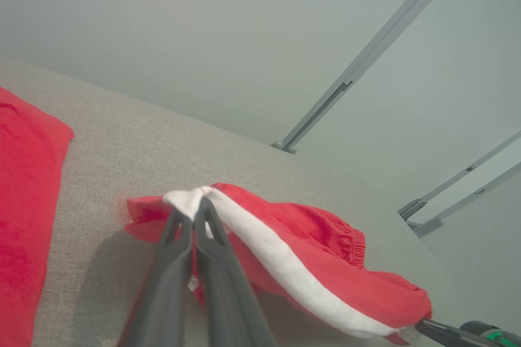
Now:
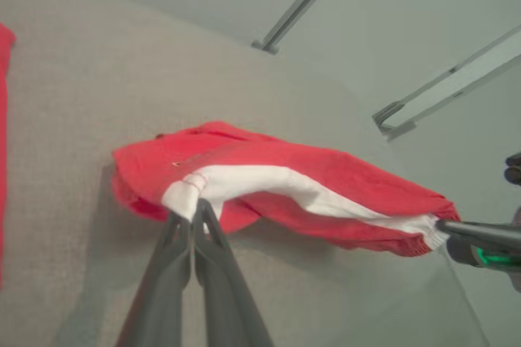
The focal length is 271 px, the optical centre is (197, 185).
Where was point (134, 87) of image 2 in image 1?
[173, 181]
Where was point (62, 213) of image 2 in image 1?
[95, 307]
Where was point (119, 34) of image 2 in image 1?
[161, 136]
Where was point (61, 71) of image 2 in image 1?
[110, 165]
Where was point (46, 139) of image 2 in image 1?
[89, 227]
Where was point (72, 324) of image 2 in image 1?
out of view
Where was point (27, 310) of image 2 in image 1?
out of view
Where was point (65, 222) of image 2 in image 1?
[97, 318]
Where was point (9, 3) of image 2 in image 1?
[72, 108]
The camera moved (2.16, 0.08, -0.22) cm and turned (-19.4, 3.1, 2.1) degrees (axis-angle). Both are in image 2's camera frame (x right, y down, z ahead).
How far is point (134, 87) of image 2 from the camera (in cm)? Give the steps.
In image 1: (173, 181)
Lens distortion: small
With the camera's turn undone = (173, 181) rotated by (19.4, -3.1, -2.1) degrees = (154, 86)
Disparity in x = 154 - 134 = 20 px
Pixels from centre = 154 - 197 = -43 px
Depth = (focal length * move right - pixels from centre * move ahead) / disparity = (271 * 2.16 - (-43) * (-0.22)) / 20 = (585.36 - 9.46) / 20 = 575.9 / 20 = 28.8 cm
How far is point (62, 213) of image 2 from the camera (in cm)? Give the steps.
In image 1: (95, 307)
Lens distortion: small
With the camera's turn undone = (95, 307) rotated by (19.4, -3.1, -2.1) degrees = (90, 213)
Disparity in x = 90 - 62 = 28 px
Pixels from centre = 90 - 197 = -107 px
Depth = (focal length * move right - pixels from centre * move ahead) / disparity = (271 * 2.16 - (-107) * (-0.22)) / 28 = (585.36 - 23.54) / 28 = 561.82 / 28 = 20.1 cm
